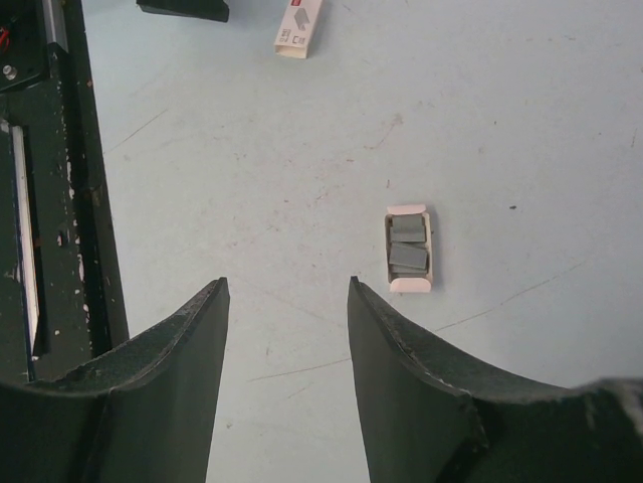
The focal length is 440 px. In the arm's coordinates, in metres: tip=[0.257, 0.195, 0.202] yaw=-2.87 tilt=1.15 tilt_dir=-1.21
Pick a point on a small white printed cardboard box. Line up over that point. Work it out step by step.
Small white printed cardboard box: pixel (294, 35)
Going straight down, the gripper lands at: (334, 325)
Offset right in the picture: about -0.027 m
Offset up in the picture: about 0.248 m
Picture right, in the arm's axes = (cos(yaw), sin(yaw)) = (cos(-2.87), sin(-2.87)) = (-0.963, -0.268)
Picture up, in the arm's axes = (-sin(yaw), cos(yaw)) = (0.268, -0.963)
Move = offset right * picture right + offset up * picture up = -0.027 * (-0.963, -0.268) + 0.248 * (0.268, -0.963) = (0.092, -0.232) m
Target = tip + move = (0.257, 0.195) + (0.092, -0.232) = (0.349, -0.037) m
Distance to move = sqrt(0.092^2 + (-0.232)^2) = 0.250 m
Lined up before the move (within 0.02 m)? 0.250 >= 0.02, so no
